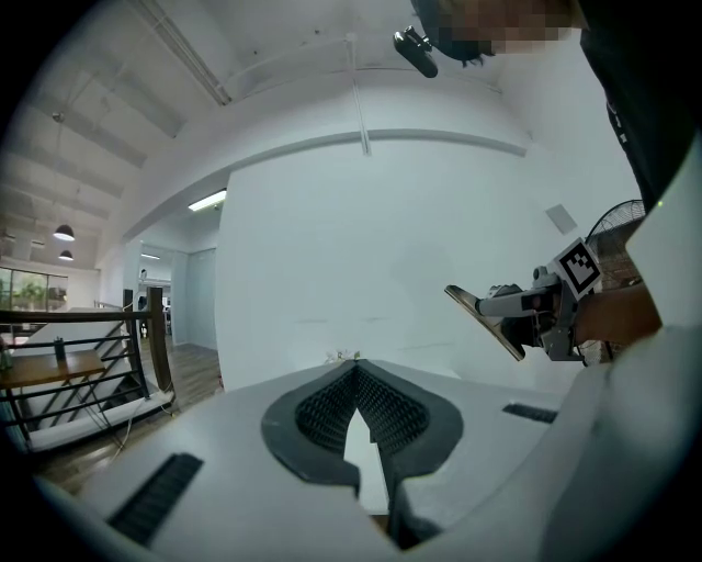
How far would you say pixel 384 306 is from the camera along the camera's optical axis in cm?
78.2

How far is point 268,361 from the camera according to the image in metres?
0.824

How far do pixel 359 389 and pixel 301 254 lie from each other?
0.841 m

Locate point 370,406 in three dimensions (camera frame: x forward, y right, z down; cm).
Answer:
(8.4, 1.1, 7.7)

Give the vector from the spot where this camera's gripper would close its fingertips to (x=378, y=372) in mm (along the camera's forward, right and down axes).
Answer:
(-21, 8, 2)

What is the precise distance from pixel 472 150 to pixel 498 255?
743 millimetres

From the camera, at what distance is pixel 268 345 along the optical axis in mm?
834

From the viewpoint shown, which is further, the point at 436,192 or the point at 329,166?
the point at 329,166

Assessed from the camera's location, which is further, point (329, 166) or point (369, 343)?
point (329, 166)

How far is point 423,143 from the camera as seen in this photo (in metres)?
0.849

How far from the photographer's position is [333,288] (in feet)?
2.700

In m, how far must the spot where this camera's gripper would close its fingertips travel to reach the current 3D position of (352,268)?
0.719

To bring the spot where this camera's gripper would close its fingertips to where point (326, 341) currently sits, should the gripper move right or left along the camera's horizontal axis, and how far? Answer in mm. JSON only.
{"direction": "left", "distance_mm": 136}

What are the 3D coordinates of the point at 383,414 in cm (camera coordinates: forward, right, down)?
(7.3, 1.7, 7.2)

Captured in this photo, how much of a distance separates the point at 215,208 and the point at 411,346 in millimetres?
4022

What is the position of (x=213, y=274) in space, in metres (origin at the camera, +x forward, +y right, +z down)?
(3.206, -3.230, -0.081)

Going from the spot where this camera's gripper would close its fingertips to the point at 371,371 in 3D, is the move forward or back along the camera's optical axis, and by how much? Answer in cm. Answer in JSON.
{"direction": "back", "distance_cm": 1.9}

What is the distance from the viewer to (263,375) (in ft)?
2.683

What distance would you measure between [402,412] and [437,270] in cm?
82.0

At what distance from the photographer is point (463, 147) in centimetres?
81.5

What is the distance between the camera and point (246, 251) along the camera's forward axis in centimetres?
91.3

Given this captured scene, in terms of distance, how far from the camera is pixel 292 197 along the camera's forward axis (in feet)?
2.989

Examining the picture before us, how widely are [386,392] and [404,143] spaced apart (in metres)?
1.261

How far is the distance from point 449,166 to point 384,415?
1213 mm

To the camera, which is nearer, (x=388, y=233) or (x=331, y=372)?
(x=331, y=372)
